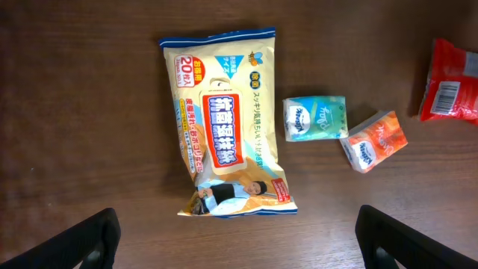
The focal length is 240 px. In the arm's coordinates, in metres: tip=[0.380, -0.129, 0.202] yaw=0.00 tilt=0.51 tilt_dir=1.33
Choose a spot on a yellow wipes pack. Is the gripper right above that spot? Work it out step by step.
Yellow wipes pack: at (227, 119)
Where the gripper would land: (217, 171)
Gap right in the picture: about 0.012 m
Gap up in the picture: about 0.058 m
Picture right, in the arm's axes = (cos(yaw), sin(yaw)) = (cos(0.00), sin(0.00)) = (1.000, 0.000)
Picture up, in the arm's axes = (-sin(yaw), cos(yaw)) = (0.000, 1.000)
Move = gap right * picture right + gap up * picture up = 0.012 * (1.000, 0.000) + 0.058 * (0.000, 1.000) = (0.012, 0.058) m
Target = tip + move = (0.380, -0.129) + (0.012, 0.058) = (0.392, -0.071) m
Distance to move = sqrt(0.012^2 + 0.058^2) = 0.059 m
Lined up (within 0.02 m)? 0.059 >= 0.02, so no
